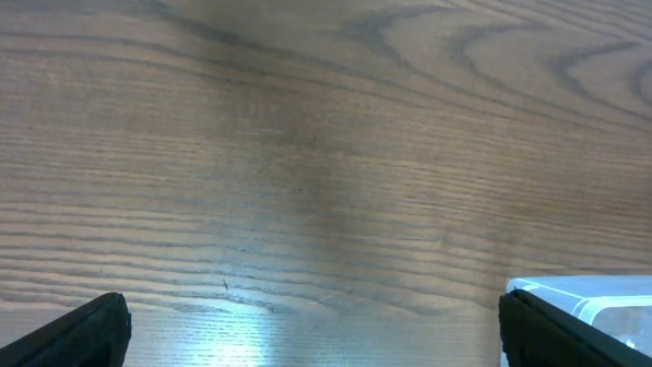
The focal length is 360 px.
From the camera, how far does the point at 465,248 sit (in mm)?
336

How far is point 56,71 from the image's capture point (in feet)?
0.90

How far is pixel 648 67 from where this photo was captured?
37.2 centimetres

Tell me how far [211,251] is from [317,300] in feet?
0.33

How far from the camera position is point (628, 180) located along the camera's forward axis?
368 millimetres

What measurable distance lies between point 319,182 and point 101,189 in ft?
0.58

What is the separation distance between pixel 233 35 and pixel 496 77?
248 mm

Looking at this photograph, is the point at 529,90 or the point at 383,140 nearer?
the point at 383,140

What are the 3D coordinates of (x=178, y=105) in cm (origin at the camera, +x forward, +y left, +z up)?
(29.1, 12.1, 6.4)

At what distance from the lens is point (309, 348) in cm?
31.1

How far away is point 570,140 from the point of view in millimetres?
356

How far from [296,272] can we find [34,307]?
20.4cm

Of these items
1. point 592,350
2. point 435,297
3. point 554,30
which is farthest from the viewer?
point 554,30

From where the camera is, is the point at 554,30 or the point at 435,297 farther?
the point at 554,30

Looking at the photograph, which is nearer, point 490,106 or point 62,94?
point 62,94

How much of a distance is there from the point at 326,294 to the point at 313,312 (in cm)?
1.9

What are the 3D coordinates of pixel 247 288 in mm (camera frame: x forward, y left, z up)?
(301, 67, -89)

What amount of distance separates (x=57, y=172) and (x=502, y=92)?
396 millimetres

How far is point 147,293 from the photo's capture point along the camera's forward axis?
0.29 meters

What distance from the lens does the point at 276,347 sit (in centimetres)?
30.6

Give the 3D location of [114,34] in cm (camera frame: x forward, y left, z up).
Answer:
(28.3, 17.0, 11.9)

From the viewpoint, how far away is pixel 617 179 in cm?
36.6

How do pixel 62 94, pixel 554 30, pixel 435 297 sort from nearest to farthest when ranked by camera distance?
pixel 62 94 → pixel 435 297 → pixel 554 30
